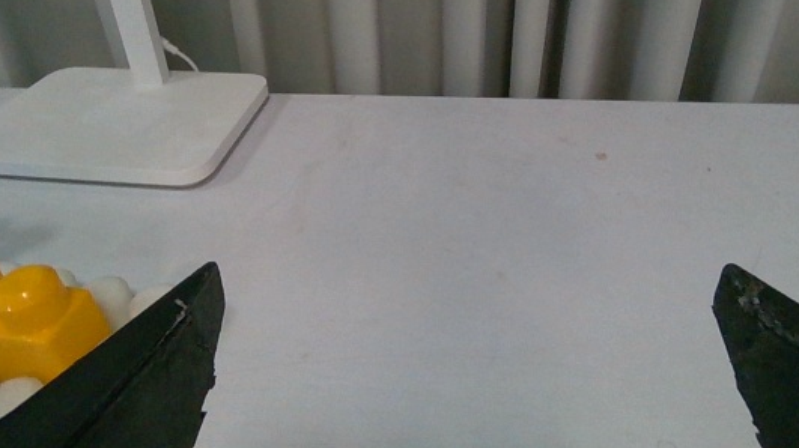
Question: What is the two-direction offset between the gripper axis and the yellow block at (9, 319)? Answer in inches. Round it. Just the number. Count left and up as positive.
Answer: [+7, -4]

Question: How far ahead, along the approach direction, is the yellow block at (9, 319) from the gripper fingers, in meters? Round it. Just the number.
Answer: 0.09

